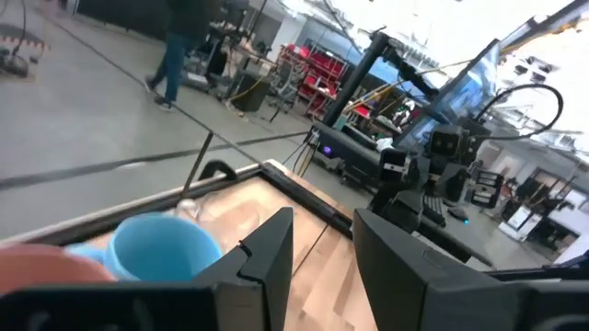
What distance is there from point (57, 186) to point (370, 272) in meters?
2.235

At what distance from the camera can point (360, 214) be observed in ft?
0.323

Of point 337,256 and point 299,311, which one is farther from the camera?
point 337,256

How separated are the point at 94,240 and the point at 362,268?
15.31 inches

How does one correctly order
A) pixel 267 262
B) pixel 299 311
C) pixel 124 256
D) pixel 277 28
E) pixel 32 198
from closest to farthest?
pixel 267 262 < pixel 124 256 < pixel 299 311 < pixel 32 198 < pixel 277 28

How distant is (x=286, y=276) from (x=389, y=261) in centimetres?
3.0

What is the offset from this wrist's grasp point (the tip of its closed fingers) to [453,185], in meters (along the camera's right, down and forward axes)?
(0.232, 0.006, 0.351)

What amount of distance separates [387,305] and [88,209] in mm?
2072

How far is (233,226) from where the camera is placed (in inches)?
22.03

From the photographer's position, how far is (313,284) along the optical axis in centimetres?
51.5

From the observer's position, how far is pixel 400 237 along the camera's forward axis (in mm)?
79

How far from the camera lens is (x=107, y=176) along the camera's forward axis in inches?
82.77

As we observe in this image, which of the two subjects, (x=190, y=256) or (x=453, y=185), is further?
(x=453, y=185)

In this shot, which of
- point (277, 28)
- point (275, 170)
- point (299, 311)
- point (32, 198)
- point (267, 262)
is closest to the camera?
point (267, 262)

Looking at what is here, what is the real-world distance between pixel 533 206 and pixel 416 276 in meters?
5.841

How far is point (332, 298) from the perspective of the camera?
50.5 cm

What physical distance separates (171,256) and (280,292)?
0.241 metres

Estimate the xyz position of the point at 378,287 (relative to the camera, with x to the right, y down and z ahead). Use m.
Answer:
(0.022, 0.032, 0.082)

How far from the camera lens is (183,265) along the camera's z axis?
0.282 m

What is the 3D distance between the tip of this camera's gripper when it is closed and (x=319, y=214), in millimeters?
700

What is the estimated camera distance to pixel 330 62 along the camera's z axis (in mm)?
4508

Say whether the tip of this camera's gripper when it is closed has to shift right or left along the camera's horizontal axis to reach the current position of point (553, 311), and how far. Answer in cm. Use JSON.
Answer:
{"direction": "right", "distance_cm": 2.1}

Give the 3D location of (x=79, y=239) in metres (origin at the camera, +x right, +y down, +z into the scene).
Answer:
(-0.262, 0.085, 0.356)

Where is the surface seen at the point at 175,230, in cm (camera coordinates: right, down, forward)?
(-11.4, 5.7, 27.9)

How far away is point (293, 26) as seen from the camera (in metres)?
4.643

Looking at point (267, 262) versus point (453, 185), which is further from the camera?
point (453, 185)

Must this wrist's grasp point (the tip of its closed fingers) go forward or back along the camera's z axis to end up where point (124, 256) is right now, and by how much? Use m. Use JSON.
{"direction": "forward", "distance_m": 0.131}
